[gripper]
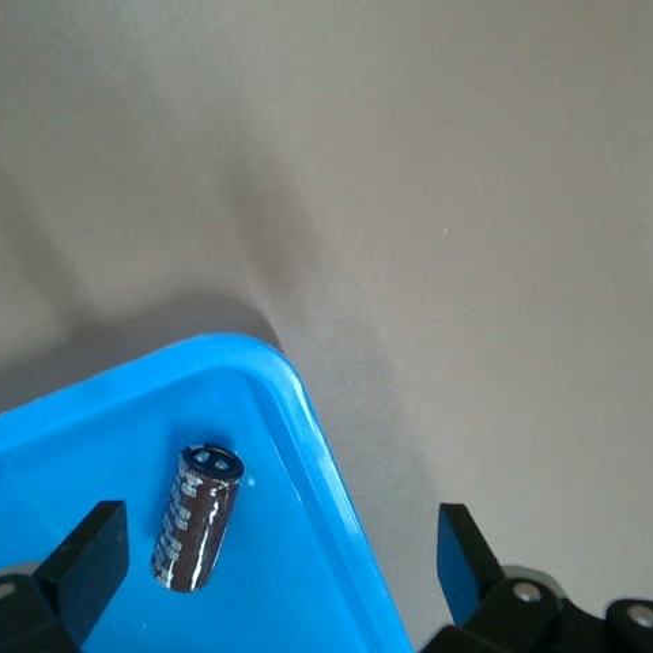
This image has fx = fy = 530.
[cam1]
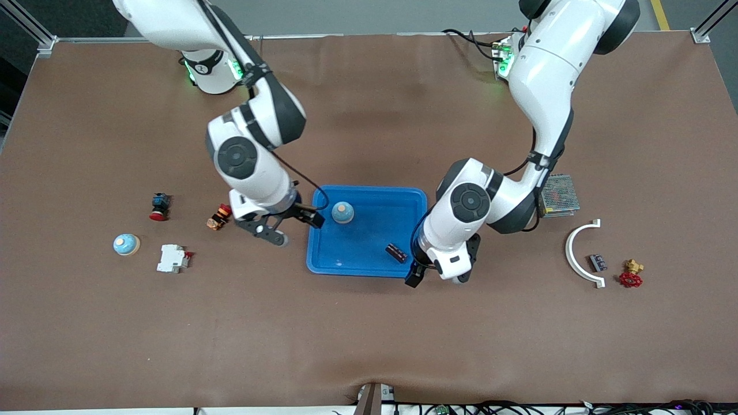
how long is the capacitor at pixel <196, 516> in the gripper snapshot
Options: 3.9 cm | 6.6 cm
6.6 cm
